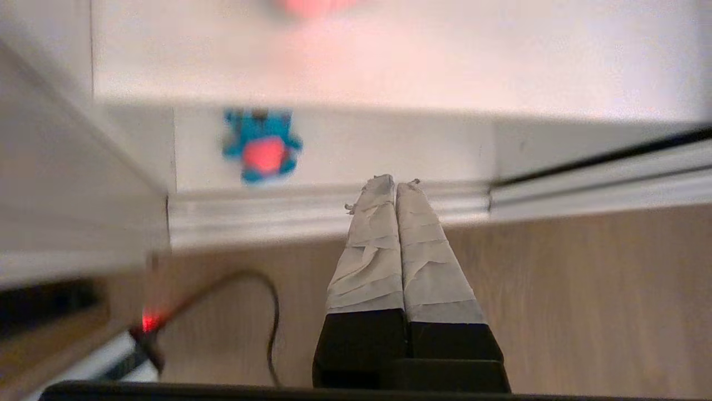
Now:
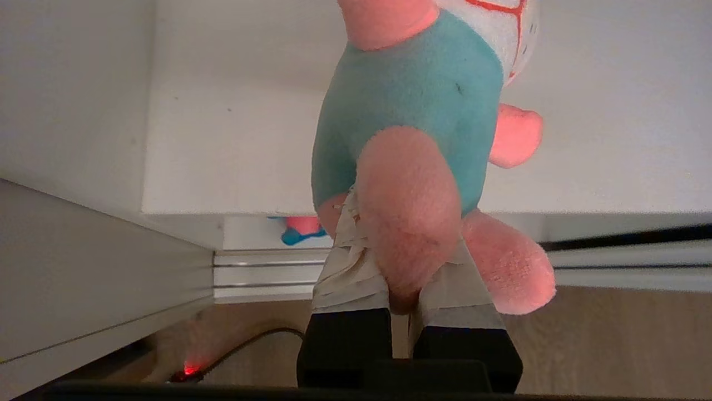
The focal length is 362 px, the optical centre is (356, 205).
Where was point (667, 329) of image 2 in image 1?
[598, 258]
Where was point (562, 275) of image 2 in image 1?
[510, 209]
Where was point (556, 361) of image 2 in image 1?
[507, 291]
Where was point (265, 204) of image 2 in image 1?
[233, 89]
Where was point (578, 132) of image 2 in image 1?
[536, 38]
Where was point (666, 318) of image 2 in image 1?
[597, 249]
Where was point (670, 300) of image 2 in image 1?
[601, 233]
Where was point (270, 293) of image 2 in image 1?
[231, 237]
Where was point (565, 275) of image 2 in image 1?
[513, 209]
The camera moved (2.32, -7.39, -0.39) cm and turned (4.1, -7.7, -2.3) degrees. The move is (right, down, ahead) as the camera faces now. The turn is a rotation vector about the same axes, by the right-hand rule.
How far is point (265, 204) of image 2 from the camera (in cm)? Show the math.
Same point in image 1: (233, 89)
Lens distortion: small
With the camera's turn undone = (233, 89) rotated by (-4.1, 7.7, 2.3) degrees = (291, 117)
Disparity in y = 117 - 204 = -87 px
Pixels from centre = 117 - 205 = -88 px
Depth = (focal length * move down - pixels from centre * move ahead) / disparity = (362 * (-7.39) - (-88) * (-0.39)) / (-87) = (-2675.18 - 34.32) / (-87) = -2709.5 / (-87) = 31.1 cm
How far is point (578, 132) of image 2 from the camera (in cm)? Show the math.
Same point in image 1: (536, 38)
Lens distortion: small
With the camera's turn undone = (536, 38) rotated by (-4.1, 7.7, 2.3) degrees = (601, 65)
Disparity in y = 65 - 132 = -67 px
Pixels from centre = 65 - 205 = -140 px
Depth = (focal length * move down - pixels from centre * move ahead) / disparity = (362 * (-7.39) - (-140) * (-0.39)) / (-67) = (-2675.18 - 54.6) / (-67) = -2729.78 / (-67) = 40.7 cm
